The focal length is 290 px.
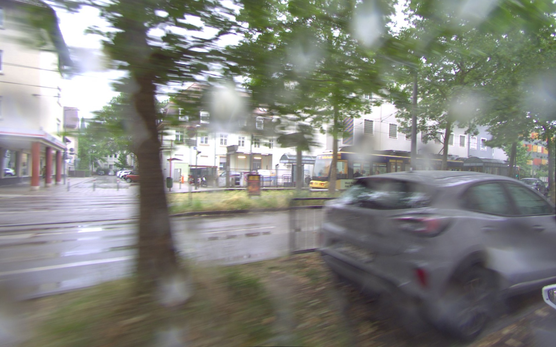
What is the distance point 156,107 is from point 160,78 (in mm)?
535

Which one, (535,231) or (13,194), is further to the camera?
(13,194)

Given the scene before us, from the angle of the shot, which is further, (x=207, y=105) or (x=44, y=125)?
(x=44, y=125)

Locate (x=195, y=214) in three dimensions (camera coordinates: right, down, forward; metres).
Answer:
(-2.91, 1.30, 9.78)

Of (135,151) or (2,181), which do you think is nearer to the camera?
(135,151)

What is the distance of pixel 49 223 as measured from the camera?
7.80 meters

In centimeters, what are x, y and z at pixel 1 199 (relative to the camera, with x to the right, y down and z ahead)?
(-1283, 108, 1314)

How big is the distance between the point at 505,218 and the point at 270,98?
10.5ft

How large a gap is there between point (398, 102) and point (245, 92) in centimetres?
229

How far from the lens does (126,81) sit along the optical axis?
2530 millimetres

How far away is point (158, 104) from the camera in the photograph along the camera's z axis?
319 cm

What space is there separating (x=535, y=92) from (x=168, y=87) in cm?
921

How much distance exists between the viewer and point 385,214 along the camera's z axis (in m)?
2.68

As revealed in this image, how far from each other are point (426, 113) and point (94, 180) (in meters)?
23.3

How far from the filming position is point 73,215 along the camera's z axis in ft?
28.9

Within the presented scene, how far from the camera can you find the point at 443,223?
2.56 meters

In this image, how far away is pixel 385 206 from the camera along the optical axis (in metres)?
2.76

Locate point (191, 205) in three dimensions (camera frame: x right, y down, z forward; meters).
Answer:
(-3.13, 1.01, 10.08)

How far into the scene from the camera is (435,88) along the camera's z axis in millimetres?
2917

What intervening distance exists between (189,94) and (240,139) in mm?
841

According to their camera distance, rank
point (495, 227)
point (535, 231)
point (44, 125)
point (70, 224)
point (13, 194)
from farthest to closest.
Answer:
point (44, 125)
point (13, 194)
point (70, 224)
point (535, 231)
point (495, 227)

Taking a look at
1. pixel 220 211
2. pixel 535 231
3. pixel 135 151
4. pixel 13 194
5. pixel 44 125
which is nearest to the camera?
pixel 135 151

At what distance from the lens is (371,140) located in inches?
1237
